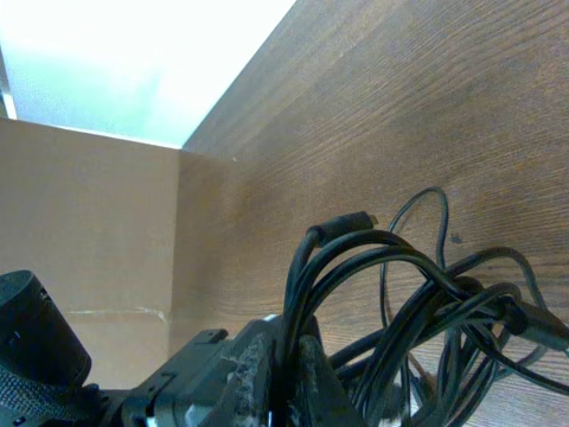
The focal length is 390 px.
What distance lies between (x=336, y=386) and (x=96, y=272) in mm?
899

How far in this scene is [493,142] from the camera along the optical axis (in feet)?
0.812

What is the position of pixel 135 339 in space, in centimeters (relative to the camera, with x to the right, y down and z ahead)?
(-33.2, 28.3, 86.5)

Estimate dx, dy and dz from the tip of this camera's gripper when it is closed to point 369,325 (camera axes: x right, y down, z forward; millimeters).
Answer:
(71, 62, 235)

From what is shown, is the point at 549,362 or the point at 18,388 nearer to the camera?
the point at 18,388

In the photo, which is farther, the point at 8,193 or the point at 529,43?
the point at 8,193

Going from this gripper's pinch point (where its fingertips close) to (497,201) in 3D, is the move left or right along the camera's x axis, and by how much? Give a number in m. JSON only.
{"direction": "right", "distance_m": 0.134}

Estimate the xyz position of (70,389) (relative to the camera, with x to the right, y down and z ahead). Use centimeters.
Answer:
(-10.2, 8.4, 18.4)

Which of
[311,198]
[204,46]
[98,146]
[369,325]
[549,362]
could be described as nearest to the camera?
[549,362]

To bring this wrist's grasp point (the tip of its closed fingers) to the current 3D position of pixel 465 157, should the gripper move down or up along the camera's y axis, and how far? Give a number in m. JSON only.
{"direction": "up", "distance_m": 0.074}

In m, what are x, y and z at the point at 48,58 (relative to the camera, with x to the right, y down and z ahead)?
(-0.402, -0.264, 0.657)

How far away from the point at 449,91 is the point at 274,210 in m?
0.278

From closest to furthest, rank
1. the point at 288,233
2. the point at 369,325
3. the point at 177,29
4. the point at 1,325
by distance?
the point at 1,325, the point at 369,325, the point at 288,233, the point at 177,29

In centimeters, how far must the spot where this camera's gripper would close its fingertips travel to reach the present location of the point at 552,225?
19.1

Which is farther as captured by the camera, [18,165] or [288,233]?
[18,165]

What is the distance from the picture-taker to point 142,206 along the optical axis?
930mm

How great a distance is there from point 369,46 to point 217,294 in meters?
0.462

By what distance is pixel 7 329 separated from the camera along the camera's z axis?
0.542ft

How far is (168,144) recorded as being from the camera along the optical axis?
0.975 meters

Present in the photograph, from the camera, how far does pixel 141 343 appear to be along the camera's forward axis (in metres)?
0.870

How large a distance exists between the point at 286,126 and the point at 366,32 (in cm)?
16.5

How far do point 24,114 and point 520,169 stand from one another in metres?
0.955

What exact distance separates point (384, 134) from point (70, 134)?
31.30 inches

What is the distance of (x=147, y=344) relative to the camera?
2.869ft

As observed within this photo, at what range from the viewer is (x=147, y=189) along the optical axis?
0.942 meters

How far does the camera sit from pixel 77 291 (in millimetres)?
829

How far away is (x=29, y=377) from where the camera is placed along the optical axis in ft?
0.554
